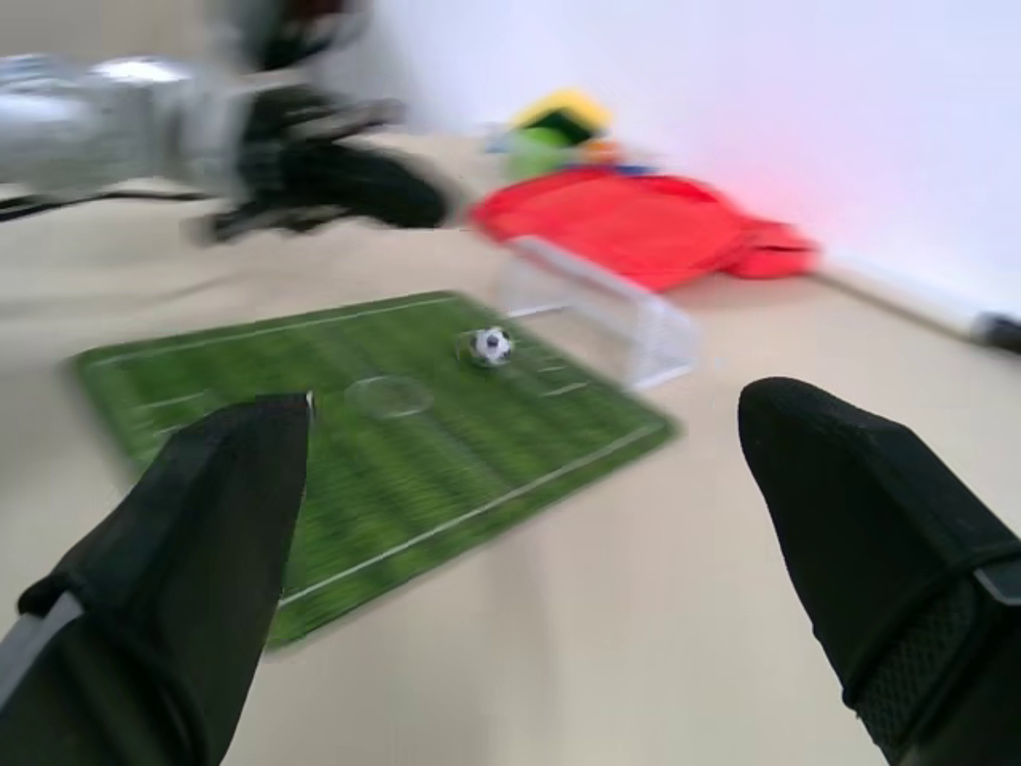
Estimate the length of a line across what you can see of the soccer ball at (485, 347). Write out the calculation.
Real size ~ 2.5 cm
Edges: (469, 347), (512, 347)
Size in the image = 512 - 469 = 43 px
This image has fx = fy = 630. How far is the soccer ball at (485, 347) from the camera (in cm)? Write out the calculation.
Distance from the camera = focal length * real size / size in the image = 630 * 2.5 / 43 = 36.6 cm
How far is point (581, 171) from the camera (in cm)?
68.2
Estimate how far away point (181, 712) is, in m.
0.063
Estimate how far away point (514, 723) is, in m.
0.169
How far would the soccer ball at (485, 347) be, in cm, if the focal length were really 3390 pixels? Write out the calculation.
Distance from the camera = focal length * real size / size in the image = 3390 * 2.5 / 43 = 197.1 cm
